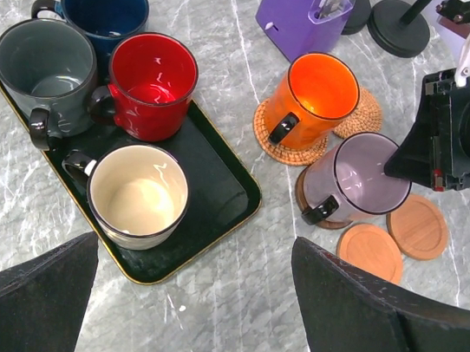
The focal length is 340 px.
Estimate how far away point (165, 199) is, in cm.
36.0
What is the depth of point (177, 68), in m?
0.373
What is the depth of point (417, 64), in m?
0.550
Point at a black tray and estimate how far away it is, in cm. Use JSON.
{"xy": [225, 198], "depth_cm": 40.7}
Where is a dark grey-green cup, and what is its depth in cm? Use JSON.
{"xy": [44, 59], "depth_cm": 36.4}
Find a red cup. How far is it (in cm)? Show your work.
Position in the image: (142, 57)
Edge pixels: (127, 132), (166, 35)
Size in the image = √((166 − 127)² + (132 − 35)²) = 105 px
Physical size ≈ 11.2 cm
Depth = focal length × physical size ÷ size in the image = 340 × 11.2 ÷ 105 = 36.3 cm
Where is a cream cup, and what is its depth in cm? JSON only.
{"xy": [136, 186], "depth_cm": 36.8}
